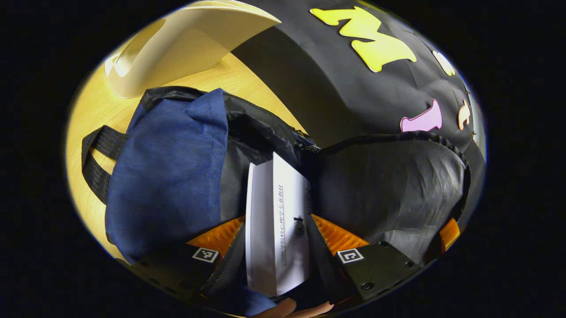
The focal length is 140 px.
closest to cam between point [219, 226] and point [318, 59]? Answer: point [219, 226]
i need the depth for point [326, 62]
Answer in mm. Answer: 307 millimetres
How far away does point [229, 252] sit from the point where this was shot in mm? Answer: 67 millimetres
is point [369, 84] more distant from the lens than point [230, 66]
Return a boolean. Answer: true
What distance is point [276, 71] from the camera at in mm? Answer: 351 millimetres
How far apart are point [276, 71] and point [219, 226] in real space, point to point in mm? Answer: 455 millimetres
